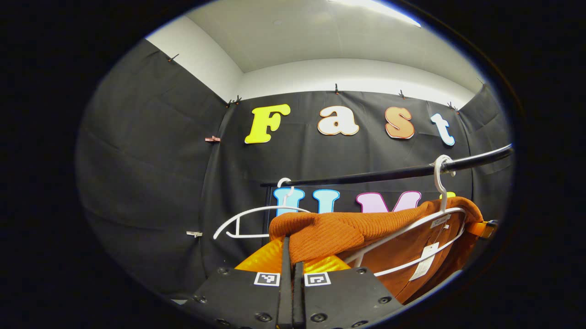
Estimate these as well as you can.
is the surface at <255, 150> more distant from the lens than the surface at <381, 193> Yes.
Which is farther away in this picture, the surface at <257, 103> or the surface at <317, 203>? The surface at <257, 103>.
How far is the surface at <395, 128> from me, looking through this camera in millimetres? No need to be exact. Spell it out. Six hundred seventy-five millimetres.
